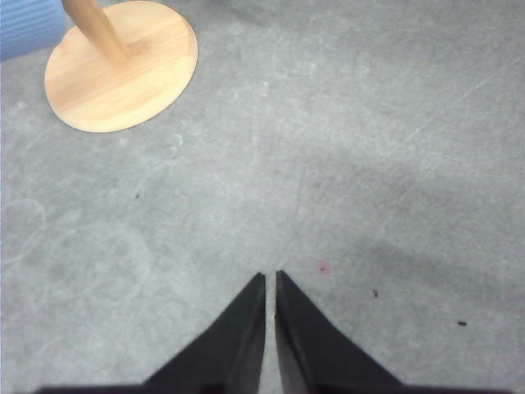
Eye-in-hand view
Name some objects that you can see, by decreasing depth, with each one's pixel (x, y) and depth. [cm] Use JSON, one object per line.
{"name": "wooden mug holder", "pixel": [120, 65], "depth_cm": 34.1}
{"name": "blue cup", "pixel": [26, 26], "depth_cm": 20.5}

